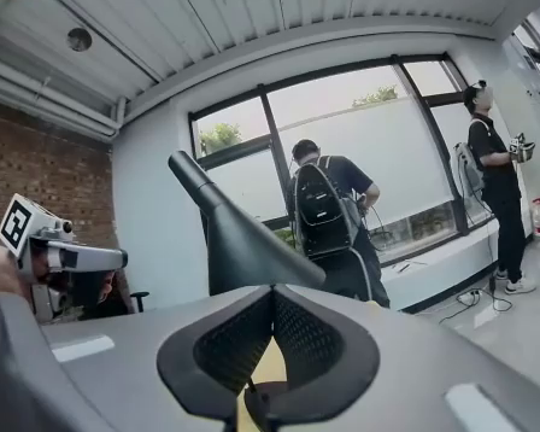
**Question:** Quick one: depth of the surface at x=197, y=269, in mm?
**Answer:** 1631 millimeters.

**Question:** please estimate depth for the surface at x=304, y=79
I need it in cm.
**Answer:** 168.2 centimeters.

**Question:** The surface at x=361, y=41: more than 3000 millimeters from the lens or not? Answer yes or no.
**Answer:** No.

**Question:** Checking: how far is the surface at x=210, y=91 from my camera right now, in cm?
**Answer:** 164.2 centimeters.

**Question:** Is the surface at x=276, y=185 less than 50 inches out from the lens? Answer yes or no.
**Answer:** No.

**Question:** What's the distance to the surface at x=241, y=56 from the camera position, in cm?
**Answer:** 138.3 centimeters.

